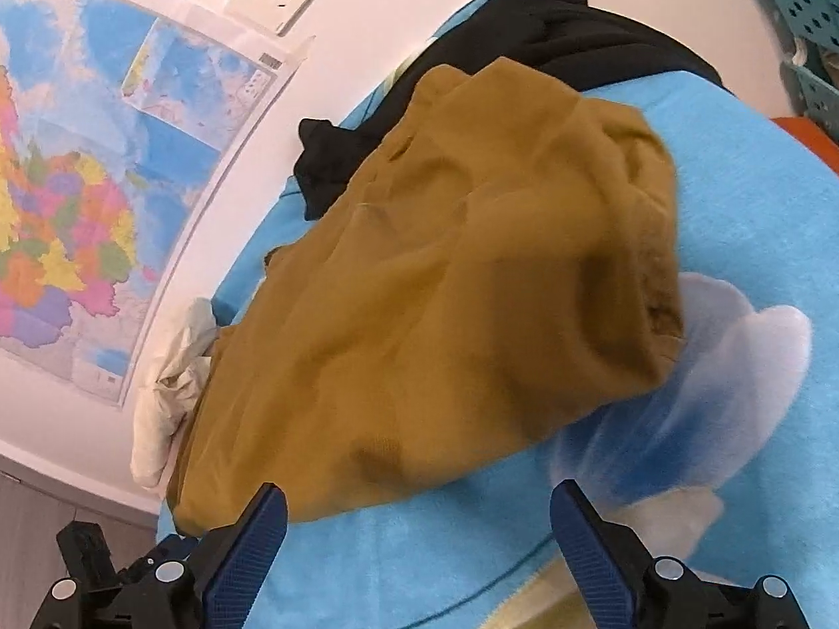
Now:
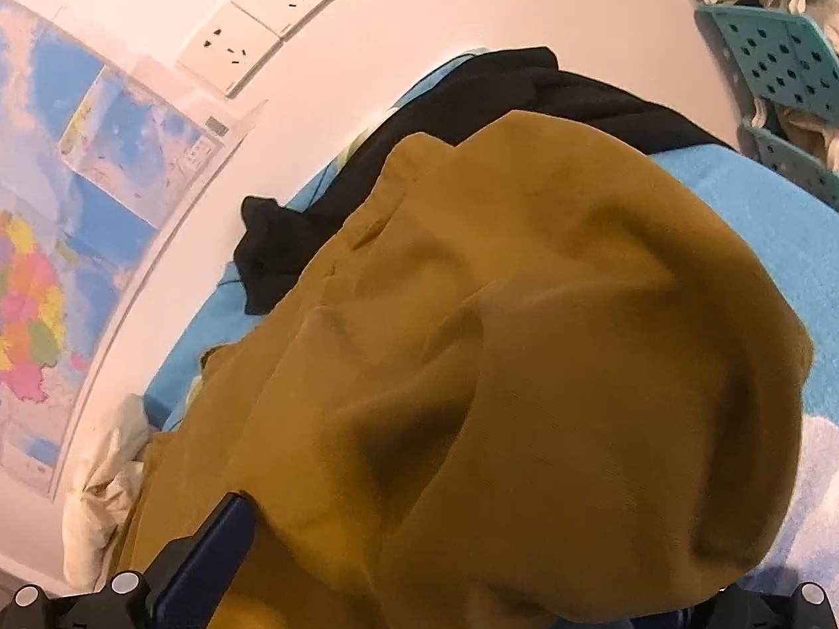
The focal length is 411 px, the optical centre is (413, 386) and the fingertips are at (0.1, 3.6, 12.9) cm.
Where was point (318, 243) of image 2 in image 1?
[363, 156]
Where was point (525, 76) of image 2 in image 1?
[538, 13]
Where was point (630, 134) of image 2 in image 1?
[604, 66]
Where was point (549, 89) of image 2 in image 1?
[558, 23]
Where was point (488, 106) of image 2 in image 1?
[501, 42]
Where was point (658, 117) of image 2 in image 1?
[637, 48]
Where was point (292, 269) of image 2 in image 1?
[343, 178]
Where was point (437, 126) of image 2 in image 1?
[459, 58]
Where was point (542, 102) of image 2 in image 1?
[549, 36]
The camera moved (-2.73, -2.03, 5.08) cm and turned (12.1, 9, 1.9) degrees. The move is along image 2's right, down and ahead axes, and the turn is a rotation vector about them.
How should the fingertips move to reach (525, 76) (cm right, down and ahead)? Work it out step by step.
In image 1: (538, 13)
Lens distortion: too large to triangulate
Depth ≈ 20.5 cm
Right of the camera ≈ 7.3 cm
Down from the camera ≈ -20.3 cm
From the fingertips = (right, down, depth) − fingertips = (7.3, -20.3, 20.5) − (0.1, 3.6, 12.9) = (7.2, -23.9, 7.6) cm
Between the fingers? no
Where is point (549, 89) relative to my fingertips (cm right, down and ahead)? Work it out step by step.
In image 1: (558, 23)
Lens distortion: too large to triangulate
Depth ≈ 20.1 cm
Right of the camera ≈ 8.7 cm
Down from the camera ≈ -19.0 cm
From the fingertips = (right, down, depth) − fingertips = (8.7, -19.0, 20.1) − (0.1, 3.6, 12.9) = (8.6, -22.6, 7.2) cm
Between the fingers? no
